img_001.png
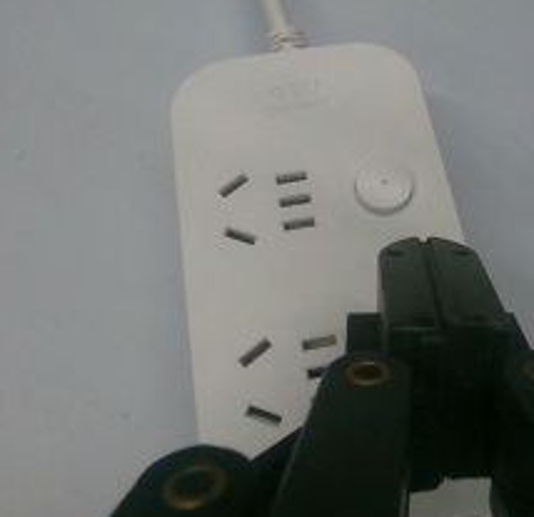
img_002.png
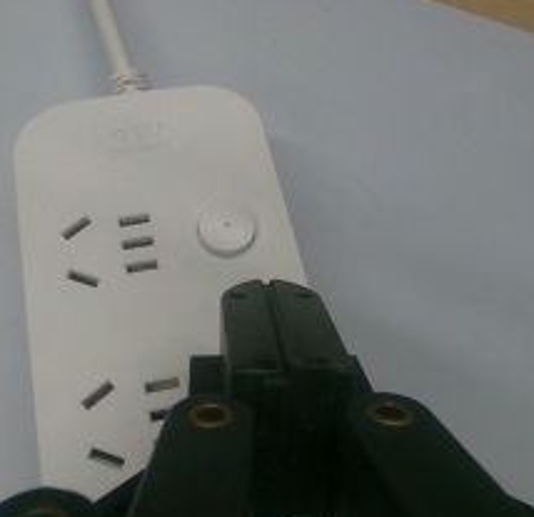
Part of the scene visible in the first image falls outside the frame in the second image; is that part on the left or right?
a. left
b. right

a

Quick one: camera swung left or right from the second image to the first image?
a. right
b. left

b

